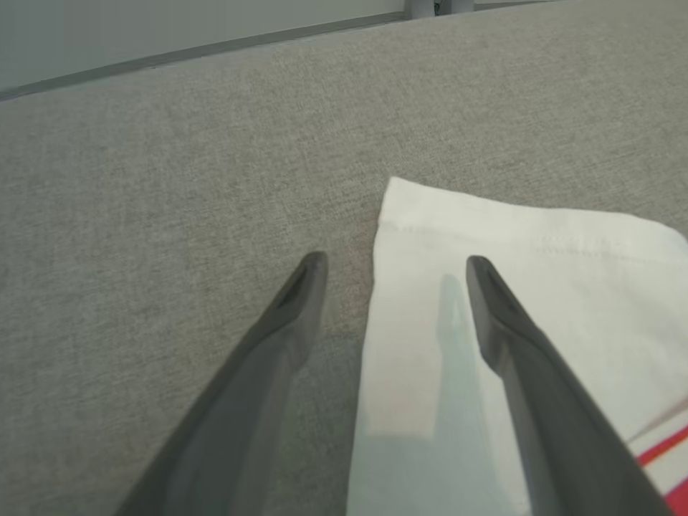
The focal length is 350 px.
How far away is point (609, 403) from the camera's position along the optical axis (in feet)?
0.356

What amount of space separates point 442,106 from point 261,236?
98 millimetres

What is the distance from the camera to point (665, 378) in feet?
0.363

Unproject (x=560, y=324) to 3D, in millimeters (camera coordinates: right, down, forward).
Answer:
(79, 24, 120)

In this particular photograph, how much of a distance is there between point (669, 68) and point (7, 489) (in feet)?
1.085

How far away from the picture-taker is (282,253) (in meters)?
0.127

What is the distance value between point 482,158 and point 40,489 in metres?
0.185

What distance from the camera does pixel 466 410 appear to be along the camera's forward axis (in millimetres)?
112

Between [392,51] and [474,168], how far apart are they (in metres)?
0.075

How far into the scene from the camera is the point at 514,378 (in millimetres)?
70

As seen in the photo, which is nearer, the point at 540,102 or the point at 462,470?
the point at 462,470

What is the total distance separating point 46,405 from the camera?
4.43 inches

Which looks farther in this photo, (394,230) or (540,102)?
(540,102)

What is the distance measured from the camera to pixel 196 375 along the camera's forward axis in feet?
0.377

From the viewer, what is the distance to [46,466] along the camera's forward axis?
0.108 metres

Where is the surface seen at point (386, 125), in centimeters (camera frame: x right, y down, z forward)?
(1.9, -5.7, 14.8)

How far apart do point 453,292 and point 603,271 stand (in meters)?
0.060

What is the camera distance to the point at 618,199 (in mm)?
136

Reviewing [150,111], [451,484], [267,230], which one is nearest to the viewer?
[451,484]

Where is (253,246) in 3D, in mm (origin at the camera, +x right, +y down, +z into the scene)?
(-32, -4, 128)

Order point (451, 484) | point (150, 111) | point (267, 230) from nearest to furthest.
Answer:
point (451, 484)
point (267, 230)
point (150, 111)

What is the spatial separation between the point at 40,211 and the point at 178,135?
0.055m
